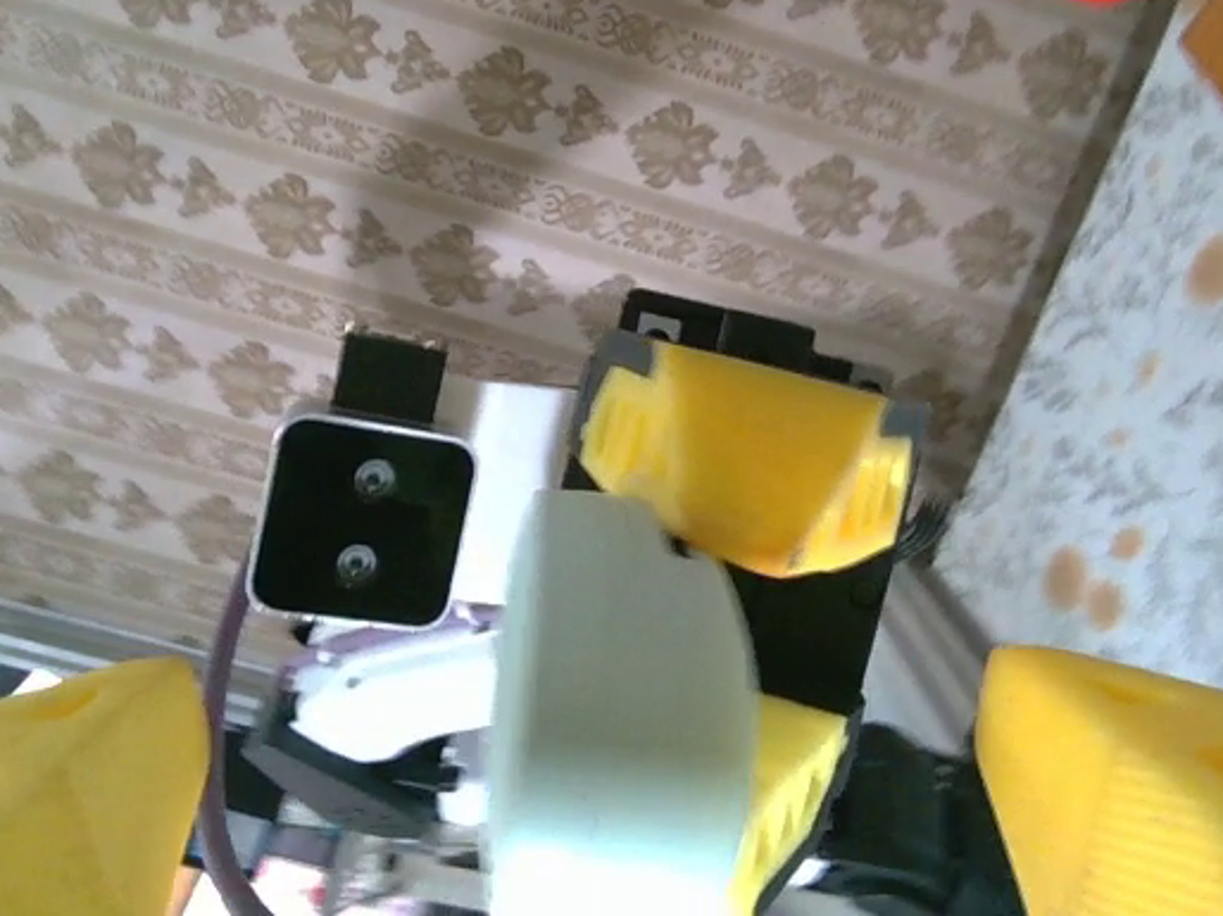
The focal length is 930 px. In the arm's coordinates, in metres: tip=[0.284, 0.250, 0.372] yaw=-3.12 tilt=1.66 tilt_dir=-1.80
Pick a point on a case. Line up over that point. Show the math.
Case: pixel (610, 691)
Going straight down, the gripper lands at: (592, 698)
Gap right in the picture ≈ 0.004 m
Gap up in the picture ≈ -0.004 m
Picture right, in the arm's axes = (cos(yaw), sin(yaw)) = (cos(-3.12), sin(-3.12)) = (-1.000, -0.022)
Picture up, in the arm's axes = (-sin(yaw), cos(yaw)) = (0.022, -1.000)
Move = gap right * picture right + gap up * picture up = 0.004 * (-1.000, -0.022) + (-0.004) * (0.022, -1.000) = (-0.004, 0.004) m
New position = tip + move = (0.284, 0.250) + (-0.004, 0.004) = (0.280, 0.254) m
Length of the move = sqrt((-0.004)^2 + 0.004^2) = 0.006 m
Lined up to begin with (within 0.02 m)? 0.006 < 0.02, so yes
